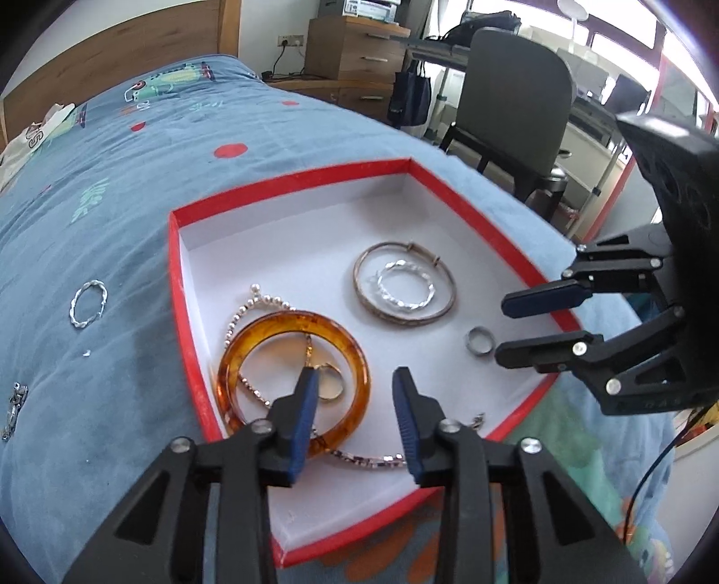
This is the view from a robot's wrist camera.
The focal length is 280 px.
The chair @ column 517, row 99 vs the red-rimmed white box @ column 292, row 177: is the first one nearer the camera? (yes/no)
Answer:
no
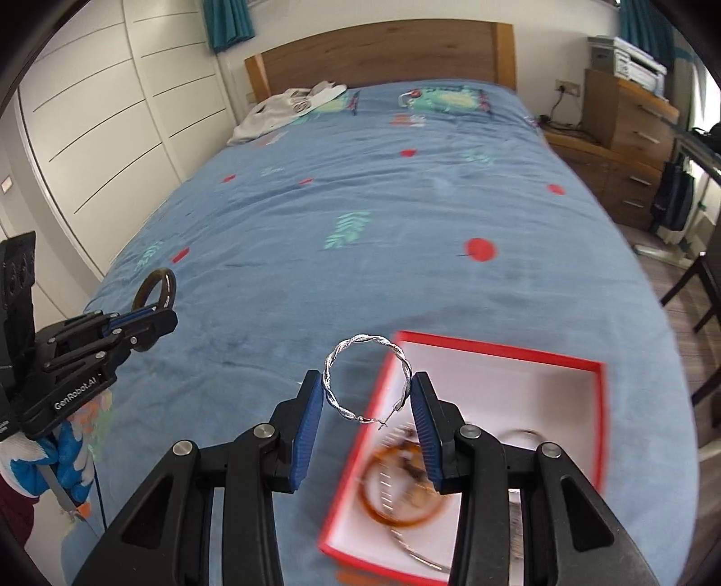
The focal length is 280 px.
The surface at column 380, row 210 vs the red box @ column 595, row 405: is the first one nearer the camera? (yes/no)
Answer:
no
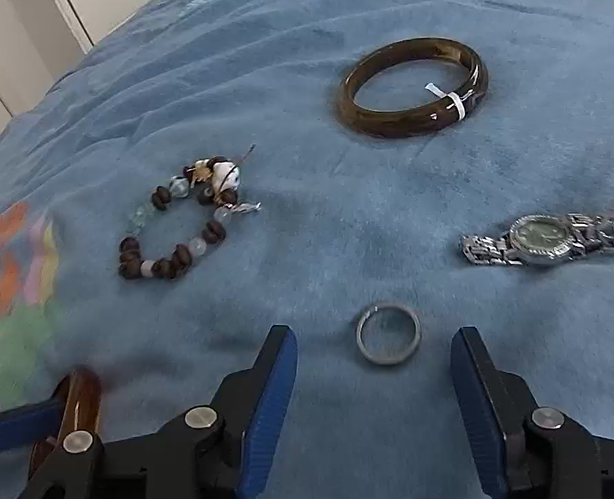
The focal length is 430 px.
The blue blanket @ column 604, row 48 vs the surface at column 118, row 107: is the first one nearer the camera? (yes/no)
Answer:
yes
